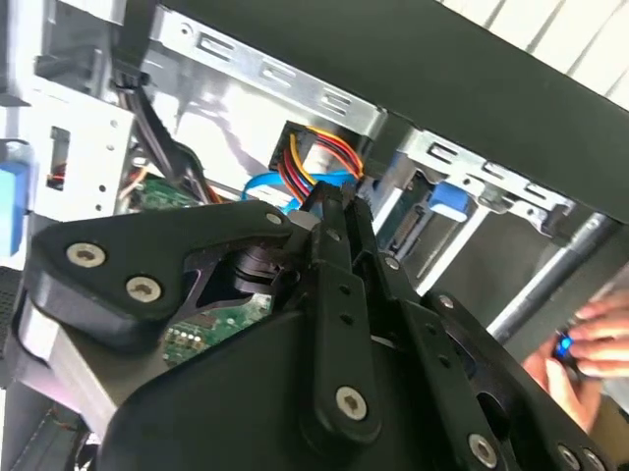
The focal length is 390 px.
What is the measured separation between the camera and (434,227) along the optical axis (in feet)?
0.609

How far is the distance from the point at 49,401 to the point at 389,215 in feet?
1.171

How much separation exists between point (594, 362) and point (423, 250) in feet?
1.033

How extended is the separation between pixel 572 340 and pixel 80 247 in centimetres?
46.5

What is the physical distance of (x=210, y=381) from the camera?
0.207ft

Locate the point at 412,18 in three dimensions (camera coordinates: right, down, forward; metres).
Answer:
(0.032, -0.069, 0.124)

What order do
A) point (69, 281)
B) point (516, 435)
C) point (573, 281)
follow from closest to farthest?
point (69, 281) < point (516, 435) < point (573, 281)

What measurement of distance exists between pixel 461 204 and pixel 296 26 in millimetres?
102

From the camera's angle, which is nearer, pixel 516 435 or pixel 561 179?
pixel 516 435

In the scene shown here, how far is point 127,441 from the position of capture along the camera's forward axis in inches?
1.97

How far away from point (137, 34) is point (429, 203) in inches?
5.13

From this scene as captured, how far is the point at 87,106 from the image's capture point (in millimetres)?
146

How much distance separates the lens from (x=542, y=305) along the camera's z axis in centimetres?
18.5

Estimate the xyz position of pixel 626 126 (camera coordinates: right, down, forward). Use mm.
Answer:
(116, -40, 142)

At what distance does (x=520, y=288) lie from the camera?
0.194 metres

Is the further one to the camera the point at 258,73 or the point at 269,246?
the point at 258,73

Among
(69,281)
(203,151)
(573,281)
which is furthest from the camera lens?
(203,151)

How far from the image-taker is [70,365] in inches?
2.52

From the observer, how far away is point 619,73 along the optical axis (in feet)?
0.442

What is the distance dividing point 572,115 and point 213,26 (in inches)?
5.09

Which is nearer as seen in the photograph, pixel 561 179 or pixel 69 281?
pixel 69 281

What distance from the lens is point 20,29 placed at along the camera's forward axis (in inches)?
5.26

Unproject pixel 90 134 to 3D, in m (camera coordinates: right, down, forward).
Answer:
(-0.087, -0.039, 0.152)
